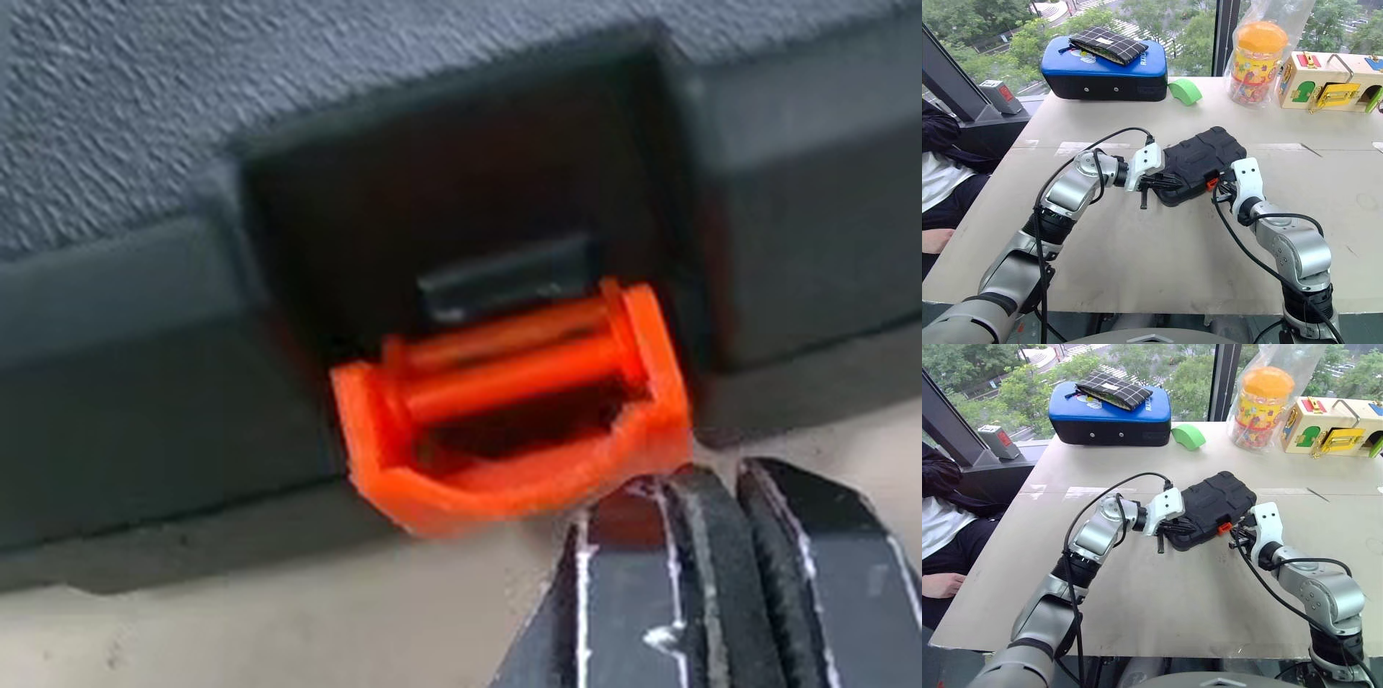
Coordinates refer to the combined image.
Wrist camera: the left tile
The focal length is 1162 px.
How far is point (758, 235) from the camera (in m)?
0.082
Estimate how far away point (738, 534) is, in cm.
8.5
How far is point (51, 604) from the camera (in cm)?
12.2
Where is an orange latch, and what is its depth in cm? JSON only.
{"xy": [515, 399], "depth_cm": 8.4}
